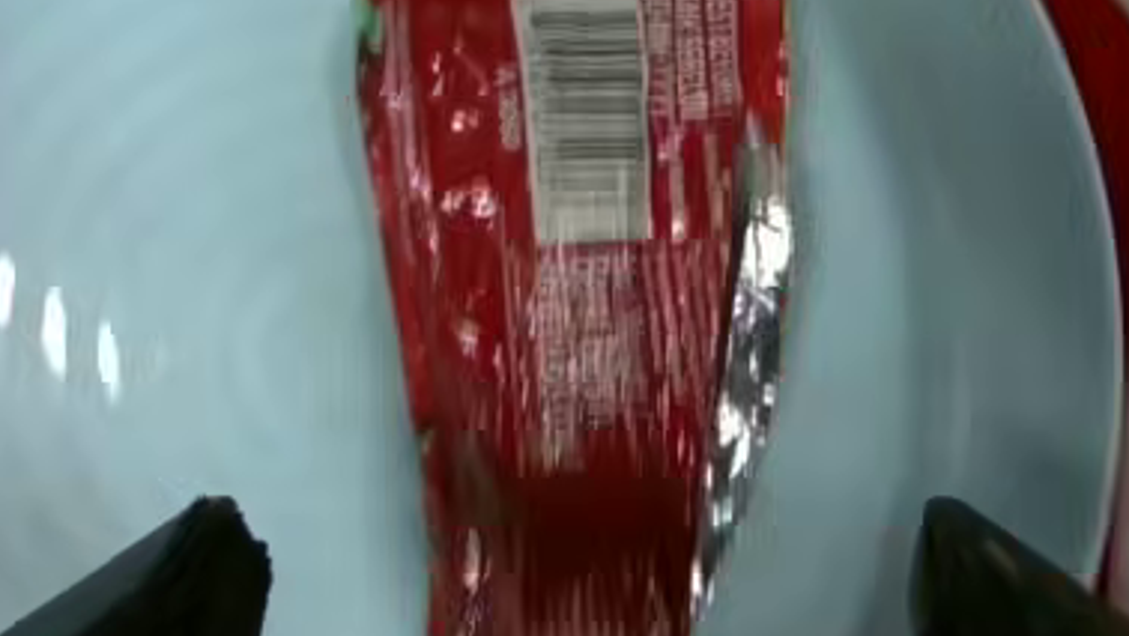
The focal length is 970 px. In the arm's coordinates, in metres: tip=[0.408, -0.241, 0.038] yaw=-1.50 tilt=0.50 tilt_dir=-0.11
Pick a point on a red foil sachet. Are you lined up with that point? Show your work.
Red foil sachet: at (574, 267)
Where the gripper would land: (562, 478)
Error right in the picture ≈ 0.001 m
Error up in the picture ≈ 0.027 m
Picture right, in the arm's axes = (cos(yaw), sin(yaw)) = (cos(-1.50), sin(-1.50)) = (0.071, -0.997)
Picture up, in the arm's axes = (-sin(yaw), cos(yaw)) = (0.997, 0.071)
Move = error right · picture right + error up · picture up = 0.001 · (0.071, -0.997) + 0.027 · (0.997, 0.071) = (0.027, 0.001) m
New position = tip + move = (0.408, -0.241) + (0.027, 0.001) = (0.435, -0.240) m
Distance to move = √(0.027² + 0.001²) = 0.027 m
Lined up (within 0.02 m)? 0.027 ≥ 0.02, so no
